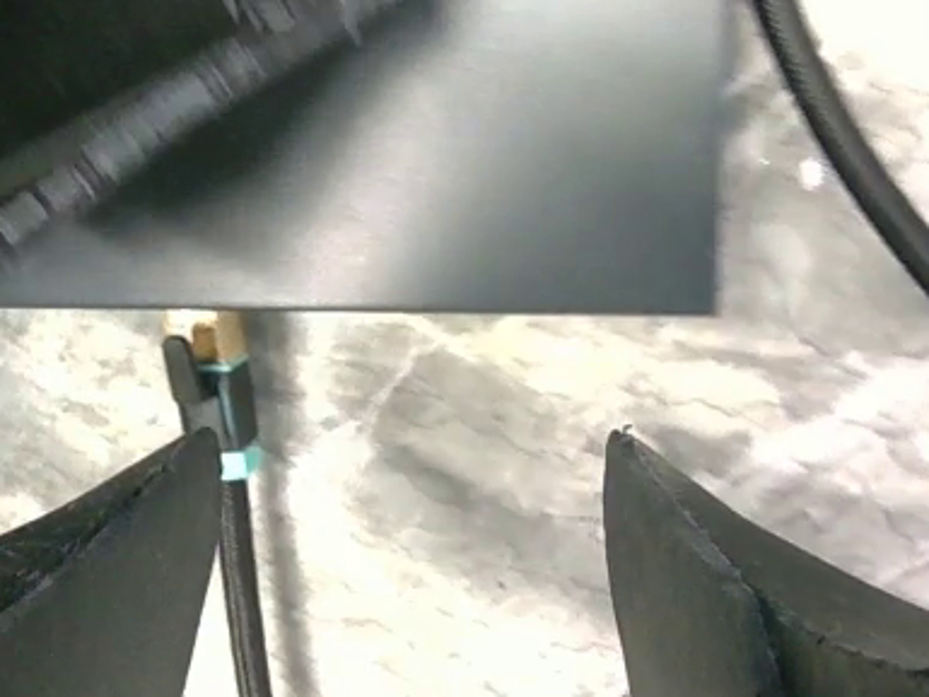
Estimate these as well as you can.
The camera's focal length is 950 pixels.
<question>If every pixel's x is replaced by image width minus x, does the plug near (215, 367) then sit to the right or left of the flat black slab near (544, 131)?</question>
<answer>right</answer>
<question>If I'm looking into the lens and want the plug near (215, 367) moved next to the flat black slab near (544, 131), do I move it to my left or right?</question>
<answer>left</answer>
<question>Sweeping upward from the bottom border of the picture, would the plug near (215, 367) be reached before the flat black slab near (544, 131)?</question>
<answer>yes</answer>
